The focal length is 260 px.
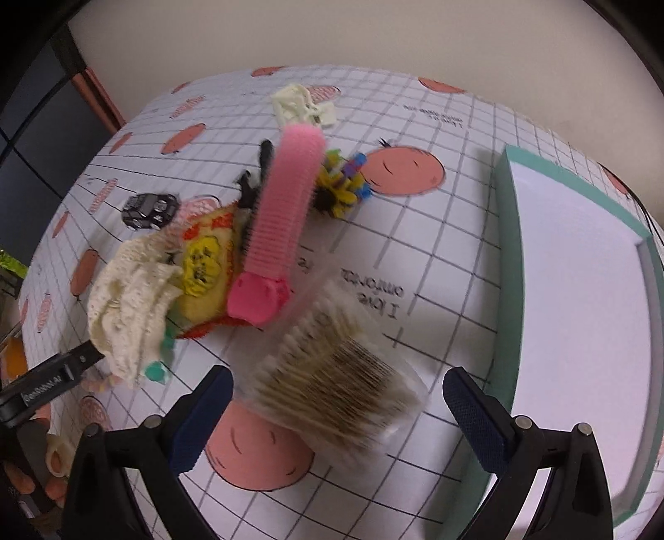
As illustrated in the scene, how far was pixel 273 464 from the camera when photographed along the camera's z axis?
11.5cm

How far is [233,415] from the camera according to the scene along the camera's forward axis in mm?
127

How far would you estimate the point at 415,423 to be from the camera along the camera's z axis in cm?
11.7

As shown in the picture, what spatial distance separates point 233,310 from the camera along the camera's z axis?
12.0 centimetres

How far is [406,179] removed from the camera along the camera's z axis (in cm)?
17.5

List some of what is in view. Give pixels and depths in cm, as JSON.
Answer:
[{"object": "shallow teal-rimmed white tray", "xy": [506, 290], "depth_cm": 12.7}, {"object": "long pink hair roller", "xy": [282, 215], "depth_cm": 11.7}, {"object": "grid-and-pomegranate tablecloth", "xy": [436, 257], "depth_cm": 15.0}, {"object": "yellow snack packet", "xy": [204, 266], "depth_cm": 13.4}]

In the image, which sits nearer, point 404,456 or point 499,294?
point 404,456

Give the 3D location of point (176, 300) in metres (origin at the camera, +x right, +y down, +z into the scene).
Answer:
(-0.094, 0.005, 0.129)

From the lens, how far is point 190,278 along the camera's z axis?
0.132 meters

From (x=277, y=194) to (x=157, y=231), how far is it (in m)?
0.155

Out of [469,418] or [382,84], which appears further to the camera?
[382,84]

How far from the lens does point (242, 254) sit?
0.145 metres

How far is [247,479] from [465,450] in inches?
4.90

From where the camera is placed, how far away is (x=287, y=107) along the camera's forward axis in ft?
0.565

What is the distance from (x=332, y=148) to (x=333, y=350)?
17.6 cm

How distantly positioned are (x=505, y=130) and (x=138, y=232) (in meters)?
0.403

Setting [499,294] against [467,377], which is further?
[499,294]

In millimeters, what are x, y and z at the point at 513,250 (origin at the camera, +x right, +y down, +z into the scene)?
(104, -25, 123)
